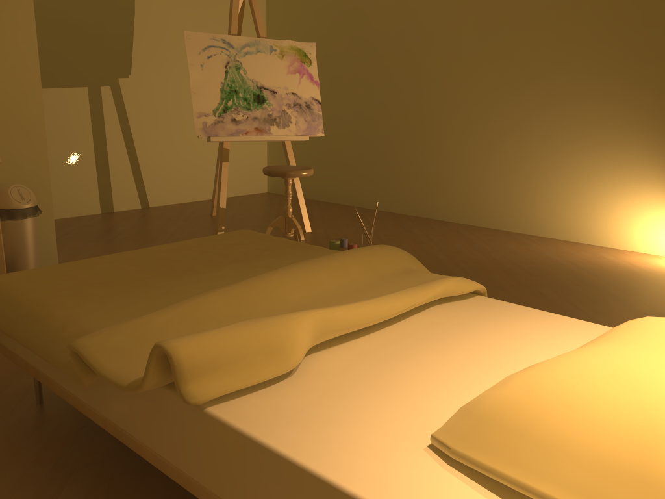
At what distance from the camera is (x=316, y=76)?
177 inches

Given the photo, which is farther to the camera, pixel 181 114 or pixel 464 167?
pixel 181 114

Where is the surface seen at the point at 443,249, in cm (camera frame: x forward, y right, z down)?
(408, 78, 0)

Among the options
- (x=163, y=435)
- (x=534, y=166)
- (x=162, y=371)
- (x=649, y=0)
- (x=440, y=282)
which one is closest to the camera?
(x=162, y=371)

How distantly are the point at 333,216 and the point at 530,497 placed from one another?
175 inches

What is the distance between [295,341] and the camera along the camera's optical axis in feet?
4.06

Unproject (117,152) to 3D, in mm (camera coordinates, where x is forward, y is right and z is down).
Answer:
(5123, -1909, -864)

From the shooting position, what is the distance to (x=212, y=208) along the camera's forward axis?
5096 mm

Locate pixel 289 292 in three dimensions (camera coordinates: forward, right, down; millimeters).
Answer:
(1616, -121, 119)

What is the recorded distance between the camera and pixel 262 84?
13.9 feet

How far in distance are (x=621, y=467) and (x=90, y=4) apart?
5.14m

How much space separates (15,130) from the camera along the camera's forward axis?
316 centimetres

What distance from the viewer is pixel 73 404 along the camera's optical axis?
1524 mm

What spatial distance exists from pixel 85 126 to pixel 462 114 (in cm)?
318

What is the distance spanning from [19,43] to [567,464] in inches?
132

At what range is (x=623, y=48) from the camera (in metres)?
3.96

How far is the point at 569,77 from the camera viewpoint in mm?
4223

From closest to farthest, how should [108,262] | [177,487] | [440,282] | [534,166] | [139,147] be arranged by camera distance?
[177,487], [440,282], [108,262], [534,166], [139,147]

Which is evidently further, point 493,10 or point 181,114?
point 181,114

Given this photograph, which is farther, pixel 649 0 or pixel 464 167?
pixel 464 167

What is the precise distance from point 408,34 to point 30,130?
127 inches

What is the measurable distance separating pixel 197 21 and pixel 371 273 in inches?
177

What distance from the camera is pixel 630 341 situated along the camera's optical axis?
109cm
